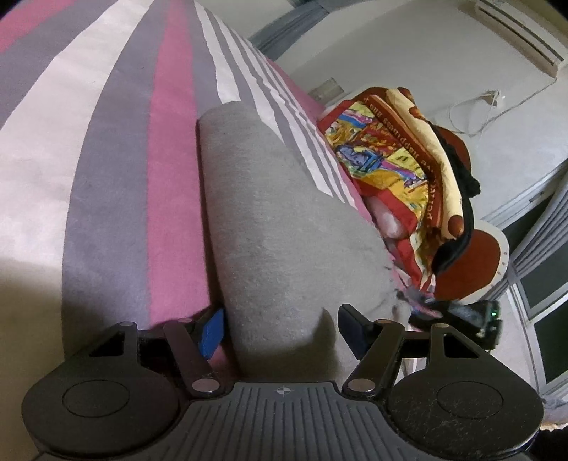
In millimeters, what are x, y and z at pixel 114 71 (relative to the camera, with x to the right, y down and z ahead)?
(-105, -109, 107)

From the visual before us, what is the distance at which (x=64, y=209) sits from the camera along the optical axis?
0.066 metres

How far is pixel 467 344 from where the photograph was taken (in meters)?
0.074

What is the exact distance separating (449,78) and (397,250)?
1323 millimetres

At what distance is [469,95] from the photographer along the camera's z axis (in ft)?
3.543

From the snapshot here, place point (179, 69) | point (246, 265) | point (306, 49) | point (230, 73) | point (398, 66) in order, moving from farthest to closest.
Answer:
point (306, 49) → point (398, 66) → point (230, 73) → point (179, 69) → point (246, 265)

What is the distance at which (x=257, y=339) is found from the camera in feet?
0.397

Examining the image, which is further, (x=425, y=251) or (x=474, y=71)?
(x=474, y=71)

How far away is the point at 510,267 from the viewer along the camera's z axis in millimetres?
901

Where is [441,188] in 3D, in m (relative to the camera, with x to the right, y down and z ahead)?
(0.483, -0.191, 0.704)

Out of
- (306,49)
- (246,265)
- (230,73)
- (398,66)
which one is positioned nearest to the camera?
(246,265)

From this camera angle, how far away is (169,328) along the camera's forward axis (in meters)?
0.088

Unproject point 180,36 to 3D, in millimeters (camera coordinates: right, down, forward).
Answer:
(-129, -259, 221)

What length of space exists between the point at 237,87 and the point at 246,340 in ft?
1.020

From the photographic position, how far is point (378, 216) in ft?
2.524

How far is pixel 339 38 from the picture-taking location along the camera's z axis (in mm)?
1593

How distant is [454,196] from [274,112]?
61.4cm

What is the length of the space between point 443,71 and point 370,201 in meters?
1.296

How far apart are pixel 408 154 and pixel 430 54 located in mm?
1247

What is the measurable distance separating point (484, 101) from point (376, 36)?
100.6 cm

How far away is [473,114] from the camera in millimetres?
1067

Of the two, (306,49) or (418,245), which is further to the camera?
(306,49)

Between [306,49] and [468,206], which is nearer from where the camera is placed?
[468,206]
